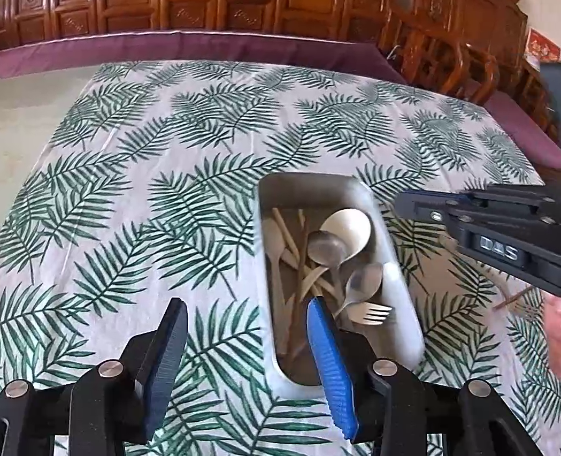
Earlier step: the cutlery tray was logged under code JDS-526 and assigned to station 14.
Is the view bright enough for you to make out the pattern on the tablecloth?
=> Yes, the lighting is bright enough to see the pattern clearly.
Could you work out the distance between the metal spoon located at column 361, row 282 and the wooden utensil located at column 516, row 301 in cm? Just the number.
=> 24.2
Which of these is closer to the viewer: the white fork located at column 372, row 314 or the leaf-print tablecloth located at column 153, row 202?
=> white fork
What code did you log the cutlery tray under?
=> The cutlery tray was logged under code JDS-526.
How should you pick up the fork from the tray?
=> Grip its handle, not the tines.
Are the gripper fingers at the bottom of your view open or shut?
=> Open
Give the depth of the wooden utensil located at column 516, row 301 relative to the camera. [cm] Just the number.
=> 34.3
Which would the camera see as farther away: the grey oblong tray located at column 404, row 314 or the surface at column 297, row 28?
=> surface at column 297, row 28
